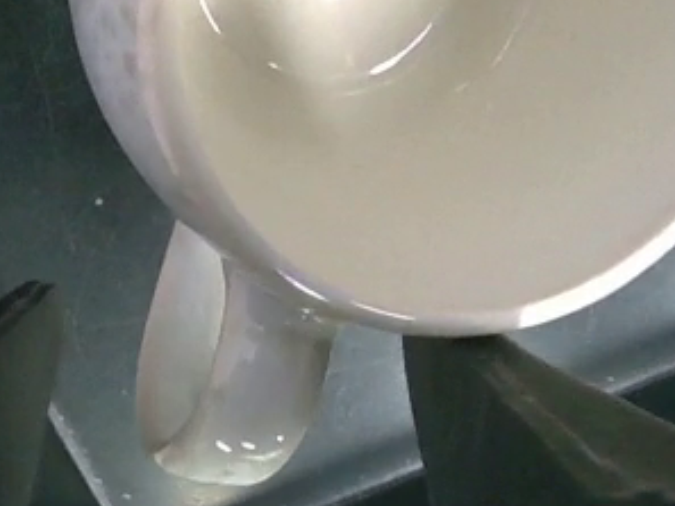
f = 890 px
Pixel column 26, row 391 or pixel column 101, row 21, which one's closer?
pixel column 101, row 21
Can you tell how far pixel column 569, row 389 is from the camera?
about 10.1cm
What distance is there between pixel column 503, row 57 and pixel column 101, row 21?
about 7.0cm
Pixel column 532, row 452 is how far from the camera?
about 8.9cm
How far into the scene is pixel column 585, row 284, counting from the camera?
about 11.7cm
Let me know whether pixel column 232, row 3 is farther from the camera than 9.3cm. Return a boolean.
true
